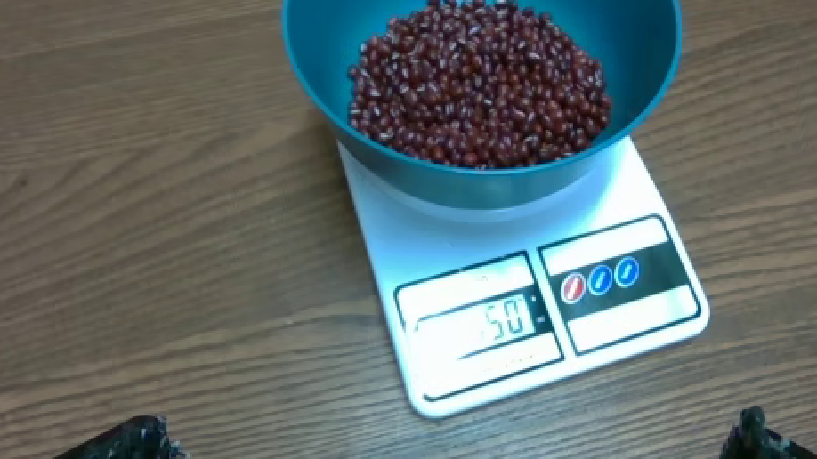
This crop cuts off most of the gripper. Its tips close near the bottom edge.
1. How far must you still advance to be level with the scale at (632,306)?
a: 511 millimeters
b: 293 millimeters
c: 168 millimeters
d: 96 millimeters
c
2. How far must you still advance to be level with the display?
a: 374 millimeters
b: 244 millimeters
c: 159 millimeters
c
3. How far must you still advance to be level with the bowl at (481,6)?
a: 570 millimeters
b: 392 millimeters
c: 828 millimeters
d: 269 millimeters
d
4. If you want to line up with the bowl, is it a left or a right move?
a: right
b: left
a
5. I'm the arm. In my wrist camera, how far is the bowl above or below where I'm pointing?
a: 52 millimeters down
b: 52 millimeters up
b
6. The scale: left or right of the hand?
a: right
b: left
a
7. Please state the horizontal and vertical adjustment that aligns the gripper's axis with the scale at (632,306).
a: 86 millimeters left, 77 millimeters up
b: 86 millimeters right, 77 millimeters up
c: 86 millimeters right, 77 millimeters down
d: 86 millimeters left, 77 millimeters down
c
